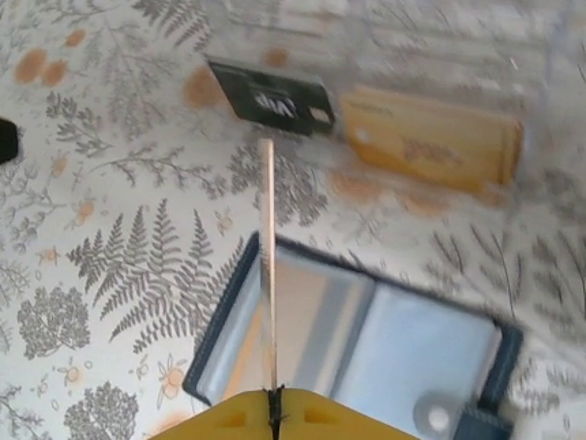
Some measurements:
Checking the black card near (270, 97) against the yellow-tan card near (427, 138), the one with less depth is the yellow-tan card.
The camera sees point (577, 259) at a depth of 0.259 meters.
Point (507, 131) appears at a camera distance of 0.239 meters.
